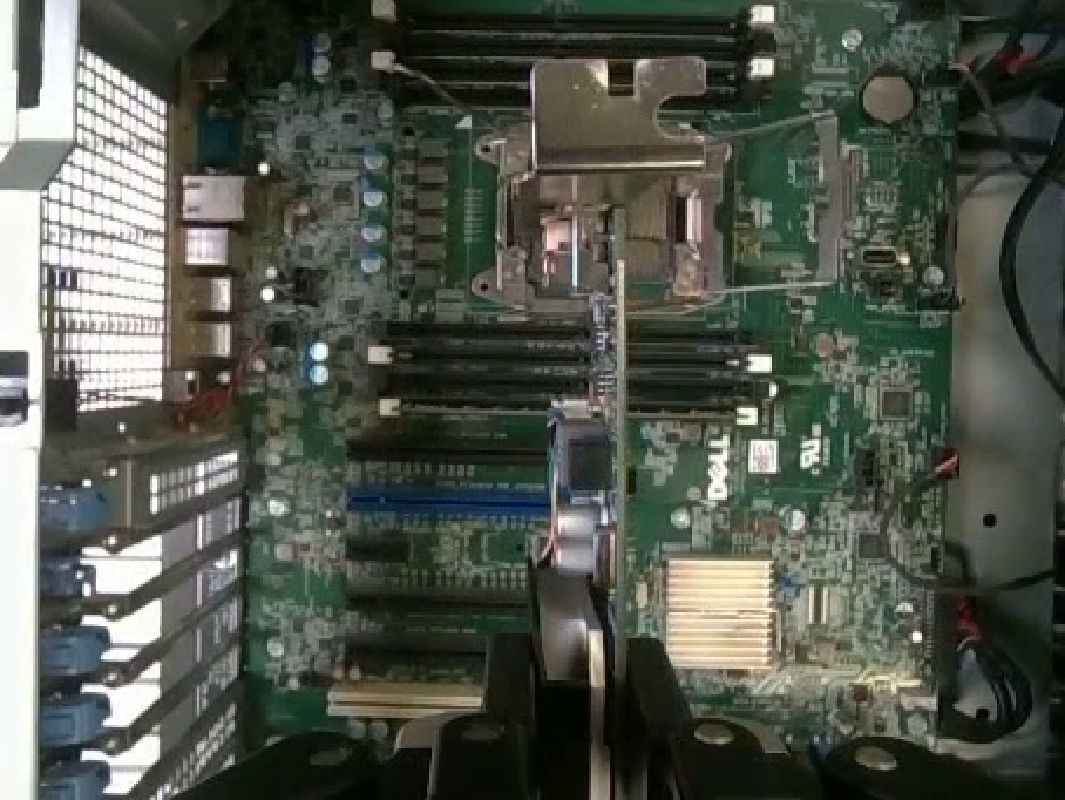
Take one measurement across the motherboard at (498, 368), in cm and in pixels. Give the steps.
True span ≈ 28.3 cm
Endpoints: (243, 367), (949, 370)
Span in pixels = √((949 − 243)² + (370 − 367)²) = 706 px
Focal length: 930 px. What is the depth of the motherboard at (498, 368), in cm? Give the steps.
Depth = focal length × true span ÷ span in pixels = 930 × 28.3 ÷ 706 = 37.3 cm
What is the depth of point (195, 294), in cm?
36.0
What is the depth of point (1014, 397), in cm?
37.5
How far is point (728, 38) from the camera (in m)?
0.364
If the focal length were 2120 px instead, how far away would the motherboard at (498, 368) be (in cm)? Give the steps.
Depth = focal length × true span ÷ span in pixels = 2120 × 28.3 ÷ 706 = 85.0 cm
